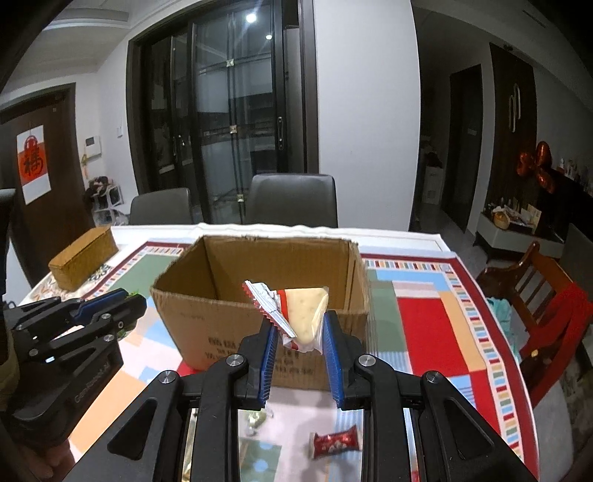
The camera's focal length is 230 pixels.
Estimate the camera's range to the wrapped cracker at pixel (296, 313). 122 millimeters
Report the depth value at the point at (264, 376). 72 millimeters
So how far away from us is the point at (147, 89) in this picture? 1259 millimeters
Is the point at (280, 396) located more distant from the camera compared to the point at (297, 218)? Write 1 for yes and 0 for no. 0
Find the distance between the point at (449, 190) and the camera. 2715 millimeters
By how much does the camera's distance to the point at (196, 155) exceed its distance to the point at (324, 69)? 498 millimeters
